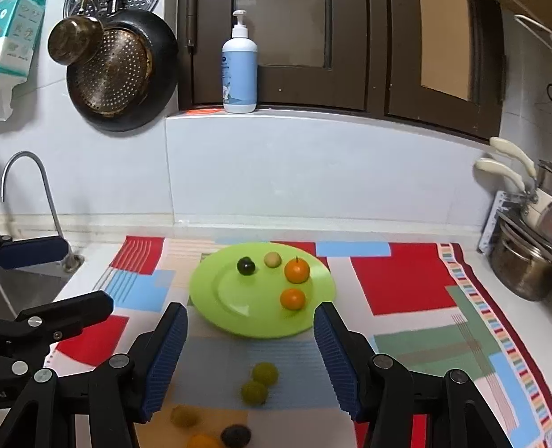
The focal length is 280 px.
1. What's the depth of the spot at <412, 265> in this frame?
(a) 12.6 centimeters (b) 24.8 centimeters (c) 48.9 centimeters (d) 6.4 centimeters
(c) 48.9 centimeters
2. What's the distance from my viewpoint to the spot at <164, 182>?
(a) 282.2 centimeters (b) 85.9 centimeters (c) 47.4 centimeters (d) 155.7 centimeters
(c) 47.4 centimeters
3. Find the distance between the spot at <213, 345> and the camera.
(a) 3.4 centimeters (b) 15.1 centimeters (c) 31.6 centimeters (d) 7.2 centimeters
(c) 31.6 centimeters
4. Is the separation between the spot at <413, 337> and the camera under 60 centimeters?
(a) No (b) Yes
(b) Yes
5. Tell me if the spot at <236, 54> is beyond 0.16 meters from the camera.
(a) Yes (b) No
(a) Yes
